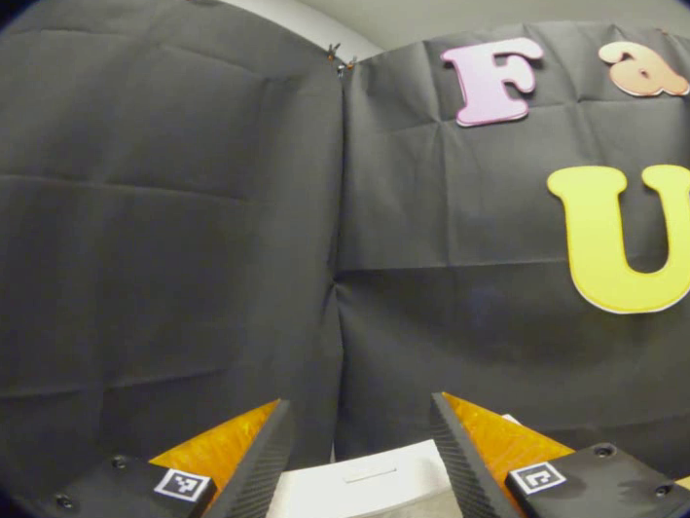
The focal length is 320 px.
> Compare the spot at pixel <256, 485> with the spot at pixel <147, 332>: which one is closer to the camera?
That would be the spot at pixel <256, 485>.
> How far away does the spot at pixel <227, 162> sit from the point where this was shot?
That's 59.1 cm.
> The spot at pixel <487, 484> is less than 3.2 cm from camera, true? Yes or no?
No
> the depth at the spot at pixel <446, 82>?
The spot at pixel <446, 82> sits about 67.3 cm away.
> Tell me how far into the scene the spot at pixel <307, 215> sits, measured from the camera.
Depth: 72.8 cm.
